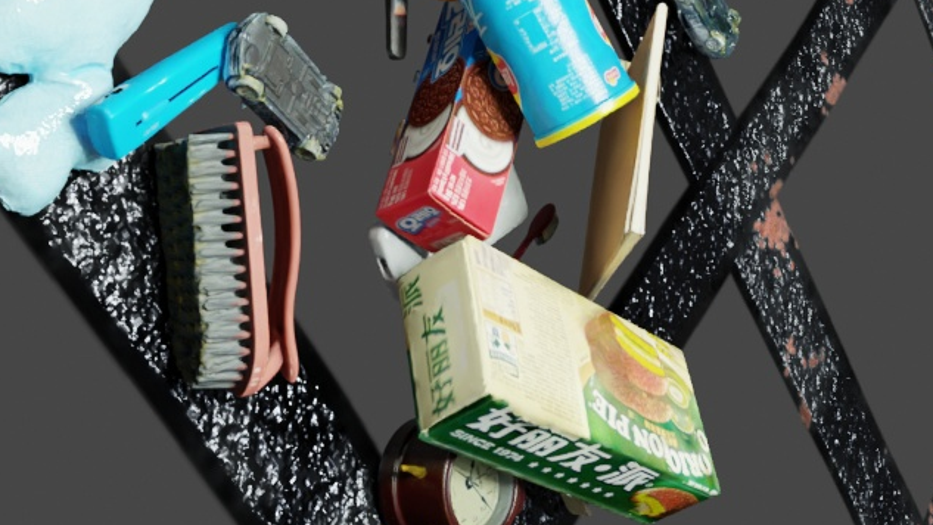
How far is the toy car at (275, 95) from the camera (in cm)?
77.7
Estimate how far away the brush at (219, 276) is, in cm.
72.9
